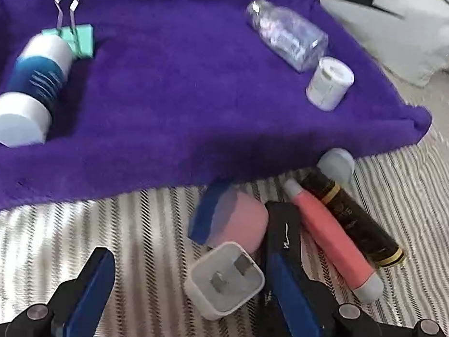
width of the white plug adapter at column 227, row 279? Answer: 3.1cm
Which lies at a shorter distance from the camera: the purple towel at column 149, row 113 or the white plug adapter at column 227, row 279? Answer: the white plug adapter
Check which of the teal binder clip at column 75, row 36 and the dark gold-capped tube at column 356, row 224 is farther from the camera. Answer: the teal binder clip
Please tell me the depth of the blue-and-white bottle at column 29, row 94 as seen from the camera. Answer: 14.0cm
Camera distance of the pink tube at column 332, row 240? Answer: 14.7cm
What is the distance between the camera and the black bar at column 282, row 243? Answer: 14.3cm
